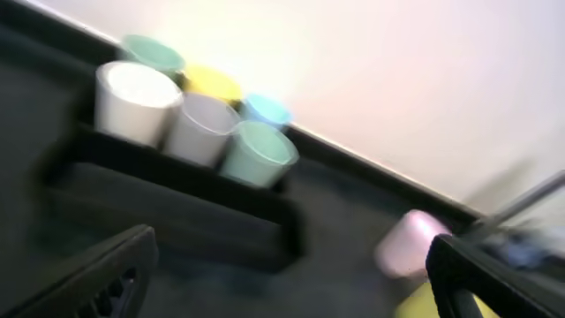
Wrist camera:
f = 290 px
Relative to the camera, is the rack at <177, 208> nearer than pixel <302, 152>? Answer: Yes.
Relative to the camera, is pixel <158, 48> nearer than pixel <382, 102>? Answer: Yes.
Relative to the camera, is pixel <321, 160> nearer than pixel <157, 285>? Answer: No.
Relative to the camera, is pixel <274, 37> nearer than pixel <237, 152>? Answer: No.
